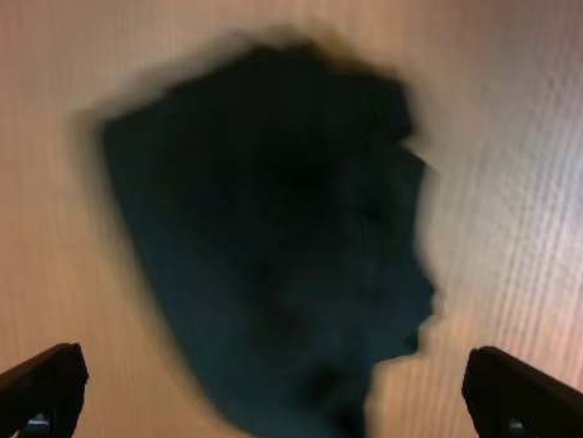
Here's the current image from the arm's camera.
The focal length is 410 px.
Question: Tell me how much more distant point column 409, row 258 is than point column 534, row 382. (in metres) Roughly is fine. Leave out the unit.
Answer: 0.10

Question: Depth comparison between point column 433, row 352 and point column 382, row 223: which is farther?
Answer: point column 433, row 352

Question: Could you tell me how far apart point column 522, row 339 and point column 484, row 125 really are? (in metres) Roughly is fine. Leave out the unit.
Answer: 0.10

